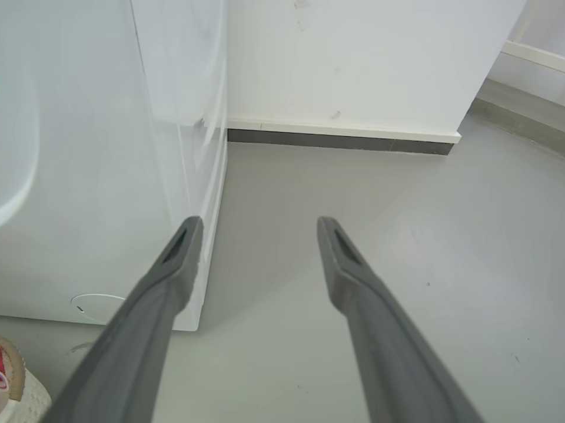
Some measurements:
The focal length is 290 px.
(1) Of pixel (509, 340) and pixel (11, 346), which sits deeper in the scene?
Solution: Pixel (509, 340)
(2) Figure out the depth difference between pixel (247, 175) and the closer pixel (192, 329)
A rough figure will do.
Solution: 34cm
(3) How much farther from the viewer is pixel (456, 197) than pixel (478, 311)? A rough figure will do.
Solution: 23cm
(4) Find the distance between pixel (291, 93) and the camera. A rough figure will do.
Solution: 79cm
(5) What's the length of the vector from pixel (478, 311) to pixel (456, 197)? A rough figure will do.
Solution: 33cm
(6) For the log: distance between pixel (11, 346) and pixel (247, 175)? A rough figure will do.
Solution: 59cm
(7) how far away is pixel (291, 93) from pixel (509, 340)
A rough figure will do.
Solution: 71cm
